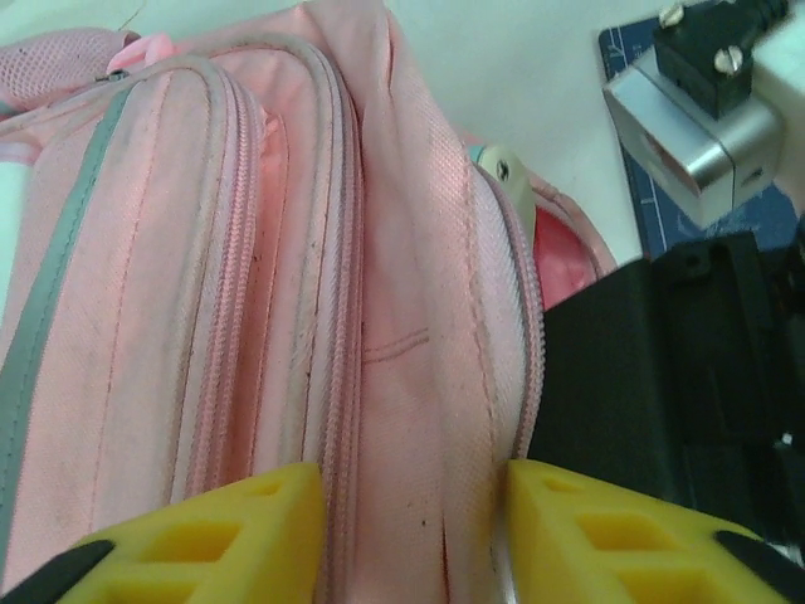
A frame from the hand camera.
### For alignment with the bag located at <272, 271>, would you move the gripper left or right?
left

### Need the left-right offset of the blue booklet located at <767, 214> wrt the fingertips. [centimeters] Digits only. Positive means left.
-21.4

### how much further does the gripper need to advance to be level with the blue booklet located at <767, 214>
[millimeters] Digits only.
218

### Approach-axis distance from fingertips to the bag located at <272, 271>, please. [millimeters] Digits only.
39

